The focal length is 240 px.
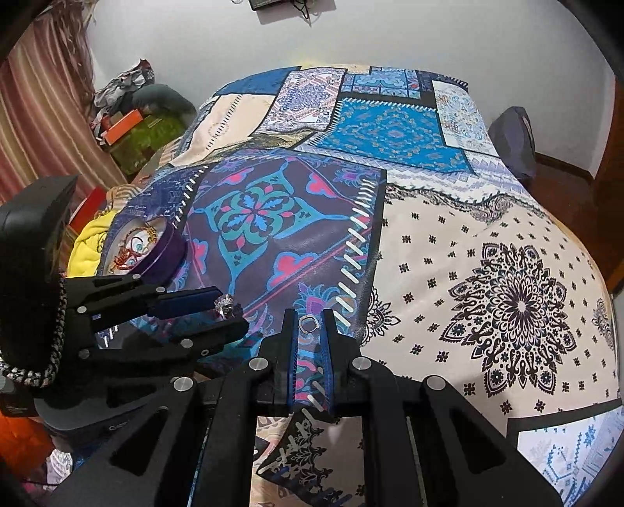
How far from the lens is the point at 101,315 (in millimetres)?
112

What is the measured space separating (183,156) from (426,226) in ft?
1.630

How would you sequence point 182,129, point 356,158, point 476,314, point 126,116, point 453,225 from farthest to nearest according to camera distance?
point 182,129, point 126,116, point 356,158, point 453,225, point 476,314

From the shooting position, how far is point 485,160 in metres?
0.303

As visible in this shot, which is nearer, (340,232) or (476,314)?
(476,314)

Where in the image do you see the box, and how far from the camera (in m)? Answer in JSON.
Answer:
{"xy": [163, 254], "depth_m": 0.193}

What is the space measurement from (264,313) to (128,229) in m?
0.197

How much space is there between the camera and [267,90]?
535mm

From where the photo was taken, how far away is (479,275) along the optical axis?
122 millimetres

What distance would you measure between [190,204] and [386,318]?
228mm

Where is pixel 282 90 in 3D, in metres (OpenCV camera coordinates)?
(-0.058, -0.449, 0.531)

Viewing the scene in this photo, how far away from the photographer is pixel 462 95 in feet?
1.279

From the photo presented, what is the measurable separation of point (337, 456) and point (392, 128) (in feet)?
1.602

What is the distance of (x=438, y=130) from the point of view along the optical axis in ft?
1.219

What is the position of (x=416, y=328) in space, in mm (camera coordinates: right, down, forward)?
(66, 42, 128)

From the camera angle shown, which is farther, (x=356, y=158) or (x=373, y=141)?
(x=373, y=141)

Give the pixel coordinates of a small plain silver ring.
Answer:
(310, 322)

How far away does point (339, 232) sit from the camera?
0.574 feet

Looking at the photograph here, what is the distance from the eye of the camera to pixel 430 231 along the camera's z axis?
0.161 m
